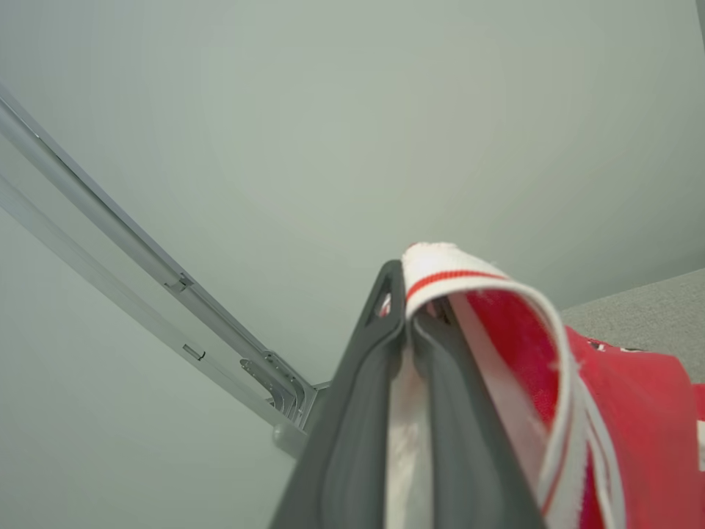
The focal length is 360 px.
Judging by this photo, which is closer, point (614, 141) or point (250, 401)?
point (614, 141)

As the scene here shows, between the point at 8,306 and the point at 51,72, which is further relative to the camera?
the point at 51,72

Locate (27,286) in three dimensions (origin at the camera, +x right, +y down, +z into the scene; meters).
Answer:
(-0.369, 0.024, 0.440)

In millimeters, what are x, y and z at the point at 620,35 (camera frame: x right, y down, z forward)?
(318, -274, 375)

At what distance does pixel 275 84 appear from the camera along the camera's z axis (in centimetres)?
52.7

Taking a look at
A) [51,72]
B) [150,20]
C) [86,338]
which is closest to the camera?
[86,338]

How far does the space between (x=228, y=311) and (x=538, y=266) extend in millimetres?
657

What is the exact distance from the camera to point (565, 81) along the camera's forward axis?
1.380 ft

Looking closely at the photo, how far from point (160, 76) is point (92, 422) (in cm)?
48.5

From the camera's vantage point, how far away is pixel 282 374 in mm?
924

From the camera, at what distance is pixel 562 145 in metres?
0.465

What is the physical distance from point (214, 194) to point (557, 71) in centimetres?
57.8

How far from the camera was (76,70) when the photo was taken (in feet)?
1.940

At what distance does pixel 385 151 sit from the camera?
1.780ft

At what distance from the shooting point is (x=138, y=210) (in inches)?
29.33

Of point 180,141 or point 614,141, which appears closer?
point 614,141

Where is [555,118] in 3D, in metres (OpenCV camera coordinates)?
(0.274, -0.198, 0.448)

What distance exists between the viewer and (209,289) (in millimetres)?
828

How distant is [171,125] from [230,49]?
173 mm

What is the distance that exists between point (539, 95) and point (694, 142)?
22.0cm

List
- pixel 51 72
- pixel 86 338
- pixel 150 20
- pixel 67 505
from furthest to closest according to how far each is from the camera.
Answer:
pixel 51 72, pixel 150 20, pixel 86 338, pixel 67 505

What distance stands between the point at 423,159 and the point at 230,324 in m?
0.575

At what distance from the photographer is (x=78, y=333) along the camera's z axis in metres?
0.466
